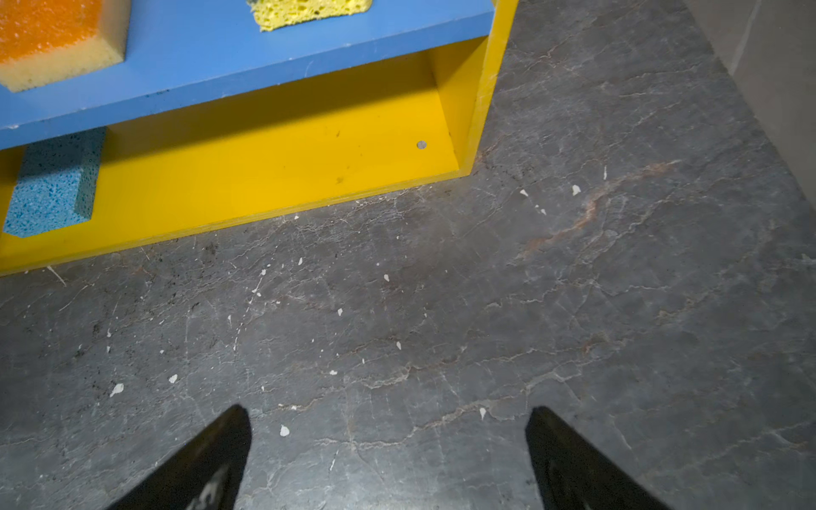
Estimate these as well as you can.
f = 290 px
What left/right and up/down correction puts the blue sponge dead ahead of the jaws? Answer: Left: 0.350 m, up: 0.013 m.
The blue board located at [202, 55], left of the hand or right of it? Answer: Left.
How far is it, along the gripper's heading, from the fingertips to the blue sponge? Answer: ~0.225 m.
What's the vertical misalignment between the gripper heading and the blue board located at [202, 55], seen in the wrist cam? Answer: Up: 0.111 m.
How far ahead along the tool axis is the blue board located at [202, 55] from the TCP? Answer: ~0.133 m.
